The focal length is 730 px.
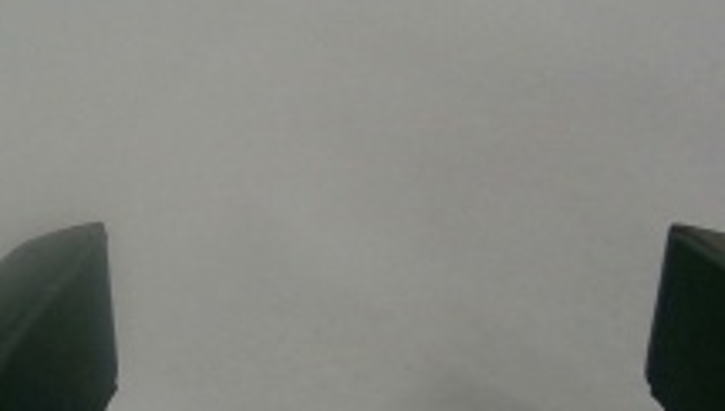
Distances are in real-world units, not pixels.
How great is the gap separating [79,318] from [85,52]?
147 mm

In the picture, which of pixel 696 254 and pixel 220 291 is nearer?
pixel 696 254

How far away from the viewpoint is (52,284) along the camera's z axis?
0.261ft

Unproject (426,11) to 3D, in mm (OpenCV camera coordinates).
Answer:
(17, -52, 200)

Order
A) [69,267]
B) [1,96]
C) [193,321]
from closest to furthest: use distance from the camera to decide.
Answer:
1. [69,267]
2. [193,321]
3. [1,96]

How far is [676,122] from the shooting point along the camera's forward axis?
0.562 feet

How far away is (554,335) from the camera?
0.15 m

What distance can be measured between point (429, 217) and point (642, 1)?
8.1 centimetres

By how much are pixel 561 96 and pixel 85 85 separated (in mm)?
129

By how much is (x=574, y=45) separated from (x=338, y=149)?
64mm

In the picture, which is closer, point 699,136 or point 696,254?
point 696,254

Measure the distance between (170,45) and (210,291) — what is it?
8.1 cm

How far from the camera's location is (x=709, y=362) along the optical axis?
9.0 cm

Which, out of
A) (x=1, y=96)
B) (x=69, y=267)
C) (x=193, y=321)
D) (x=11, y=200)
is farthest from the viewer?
(x=1, y=96)

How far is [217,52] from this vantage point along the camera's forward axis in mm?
203

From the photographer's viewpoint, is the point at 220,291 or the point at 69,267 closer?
the point at 69,267

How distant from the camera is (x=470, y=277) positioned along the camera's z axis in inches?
6.21

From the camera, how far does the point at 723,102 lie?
0.566 ft

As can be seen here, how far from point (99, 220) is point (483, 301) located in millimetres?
96

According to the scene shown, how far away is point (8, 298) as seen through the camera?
7.6 centimetres

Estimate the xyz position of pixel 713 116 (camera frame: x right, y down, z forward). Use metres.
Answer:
(0.078, -0.020, 0.171)

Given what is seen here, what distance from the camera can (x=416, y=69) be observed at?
0.19 metres

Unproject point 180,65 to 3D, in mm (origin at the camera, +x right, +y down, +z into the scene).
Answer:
(-51, -39, 202)
